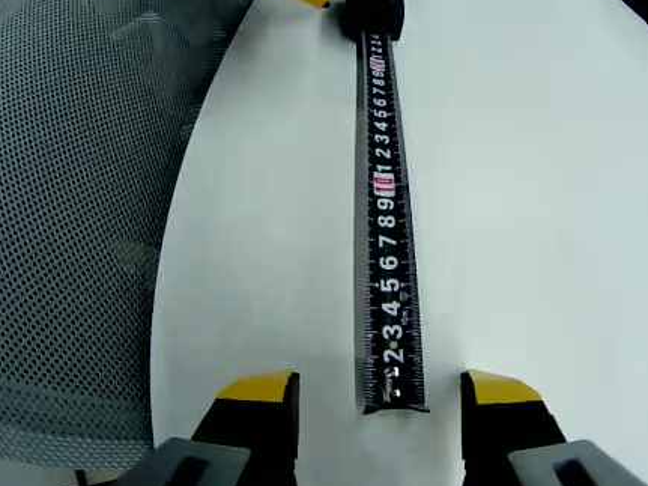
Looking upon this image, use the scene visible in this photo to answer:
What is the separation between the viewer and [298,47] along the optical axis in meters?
0.227

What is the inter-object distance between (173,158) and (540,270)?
251mm

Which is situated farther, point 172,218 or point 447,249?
point 172,218

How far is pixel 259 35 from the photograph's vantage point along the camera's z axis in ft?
0.810

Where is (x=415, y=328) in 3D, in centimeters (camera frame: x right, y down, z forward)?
(3.7, 3.6, 12.4)

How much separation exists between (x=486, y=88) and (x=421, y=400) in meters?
0.196

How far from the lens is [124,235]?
17.6cm

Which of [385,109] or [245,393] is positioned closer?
[245,393]

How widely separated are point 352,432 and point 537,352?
0.093 m

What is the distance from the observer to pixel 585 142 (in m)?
0.151

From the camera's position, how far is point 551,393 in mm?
110

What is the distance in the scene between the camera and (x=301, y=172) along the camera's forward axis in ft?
0.582

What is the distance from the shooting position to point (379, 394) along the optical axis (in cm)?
11.5

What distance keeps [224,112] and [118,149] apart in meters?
0.083

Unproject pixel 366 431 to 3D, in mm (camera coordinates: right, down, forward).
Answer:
(16, 83, 123)

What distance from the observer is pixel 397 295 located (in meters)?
0.130

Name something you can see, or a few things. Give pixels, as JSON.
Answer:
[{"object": "grey mesh chair", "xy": [29, 202]}]

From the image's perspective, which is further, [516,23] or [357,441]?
[516,23]
